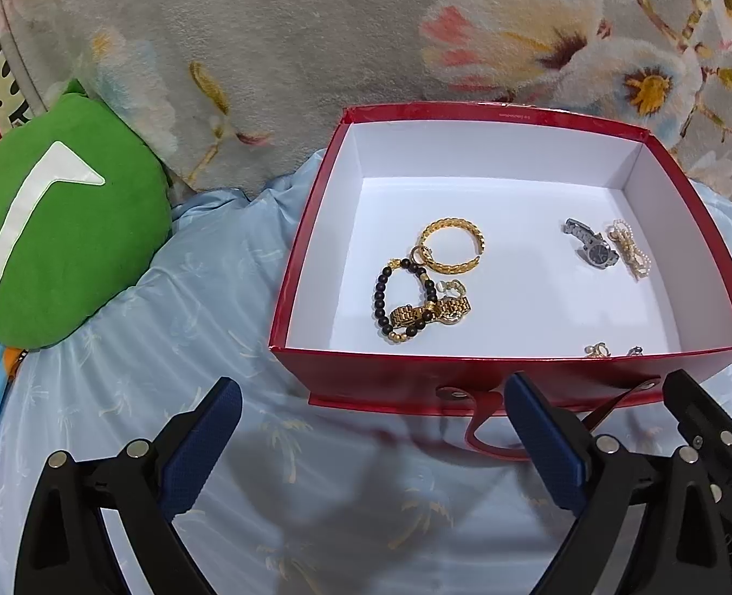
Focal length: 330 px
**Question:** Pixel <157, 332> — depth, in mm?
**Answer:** Approximately 277 mm.

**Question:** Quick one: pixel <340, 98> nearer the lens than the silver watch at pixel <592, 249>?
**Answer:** No.

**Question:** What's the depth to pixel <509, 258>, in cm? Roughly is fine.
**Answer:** Approximately 27 cm.

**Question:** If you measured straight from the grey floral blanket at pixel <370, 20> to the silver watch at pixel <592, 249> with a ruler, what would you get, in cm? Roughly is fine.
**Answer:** Approximately 28 cm.

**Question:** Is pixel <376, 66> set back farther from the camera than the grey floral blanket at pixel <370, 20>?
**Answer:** Yes.

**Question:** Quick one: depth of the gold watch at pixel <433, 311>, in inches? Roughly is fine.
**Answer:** Approximately 10 in.

